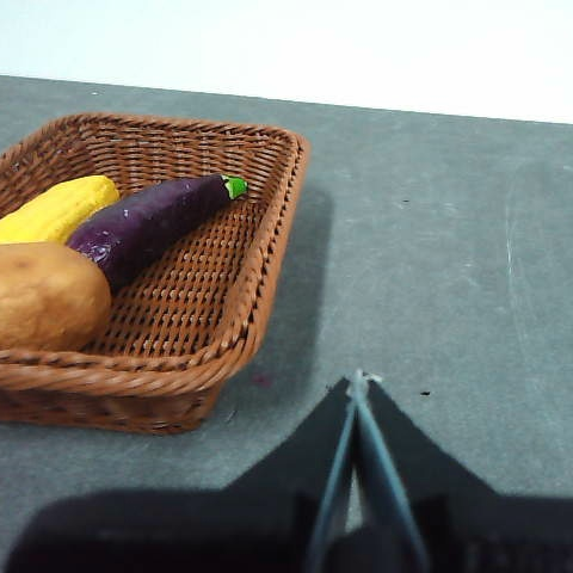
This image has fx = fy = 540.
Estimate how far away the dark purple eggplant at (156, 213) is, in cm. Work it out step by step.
Real size ≈ 3.9 cm
Edge pixels: (139, 191), (177, 241)
Size in the image = √((177 - 139)² + (241 - 191)²) = 63 px
Depth = focal length · real size / size in the image = 540 · 3.9 / 63 = 33.4 cm
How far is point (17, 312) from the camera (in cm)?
23.6
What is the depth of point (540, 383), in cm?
31.1
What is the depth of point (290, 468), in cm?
8.4
